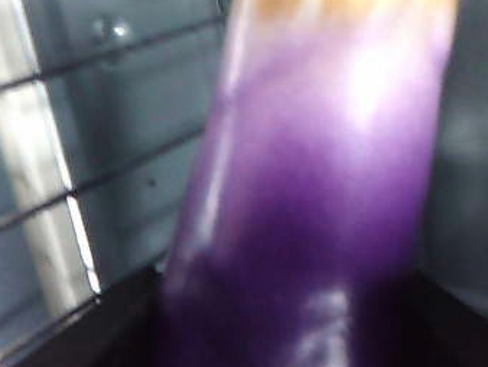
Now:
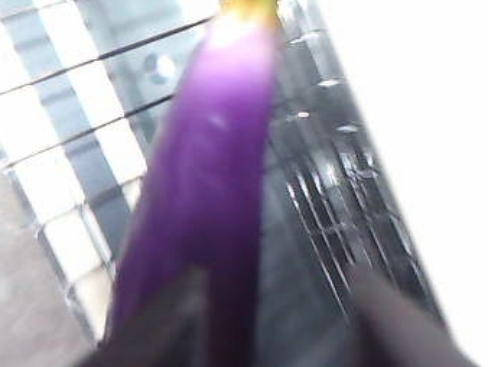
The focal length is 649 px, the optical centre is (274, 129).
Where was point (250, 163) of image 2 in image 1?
moved
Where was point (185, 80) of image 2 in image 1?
moved
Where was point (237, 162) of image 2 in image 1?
moved
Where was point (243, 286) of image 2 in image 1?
moved
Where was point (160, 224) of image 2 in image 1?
moved
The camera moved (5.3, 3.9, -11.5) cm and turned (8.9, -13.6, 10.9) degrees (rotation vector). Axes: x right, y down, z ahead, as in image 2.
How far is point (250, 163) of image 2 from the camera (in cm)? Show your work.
Match in image 1: it moved, so can't triangulate
Estimated depth: about 12.4 cm
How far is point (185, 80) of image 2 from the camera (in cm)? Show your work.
Match in image 1: it moved, so can't triangulate
Estimated depth: about 13.6 cm
